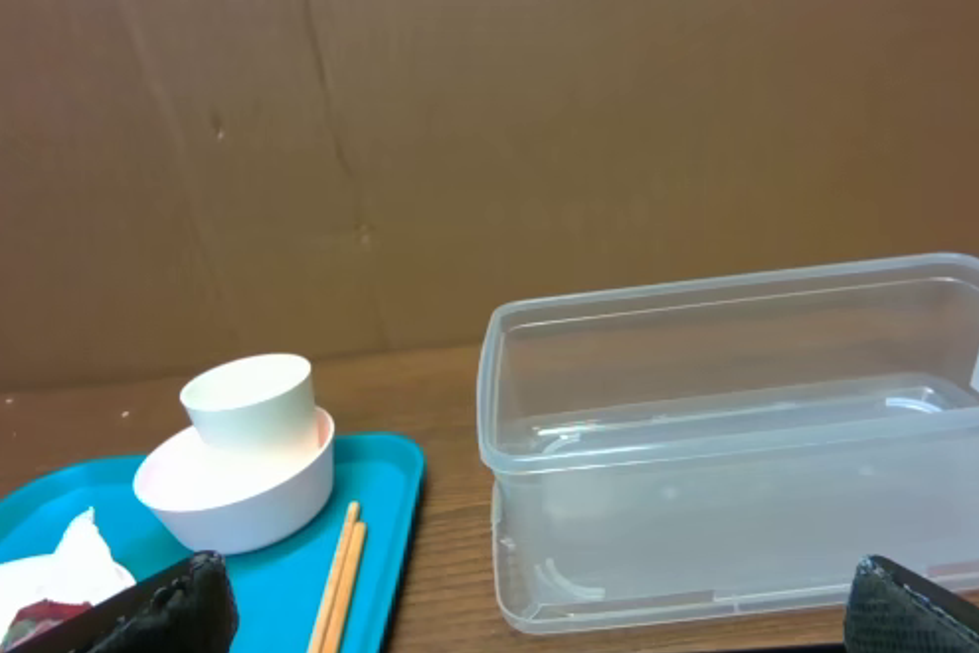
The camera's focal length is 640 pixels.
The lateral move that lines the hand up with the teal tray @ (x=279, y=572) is 15 cm left.
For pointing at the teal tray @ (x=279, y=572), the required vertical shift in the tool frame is down.
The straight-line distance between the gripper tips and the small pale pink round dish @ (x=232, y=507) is 31 cm.
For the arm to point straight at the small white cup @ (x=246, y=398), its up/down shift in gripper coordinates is 12 cm down.
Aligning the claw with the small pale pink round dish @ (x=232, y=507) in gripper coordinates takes 17 cm left and 15 cm down.
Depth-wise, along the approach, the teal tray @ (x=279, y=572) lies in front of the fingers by 21 cm.
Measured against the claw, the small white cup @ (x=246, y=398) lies left.
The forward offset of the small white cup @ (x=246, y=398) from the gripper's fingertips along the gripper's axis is 28 cm.
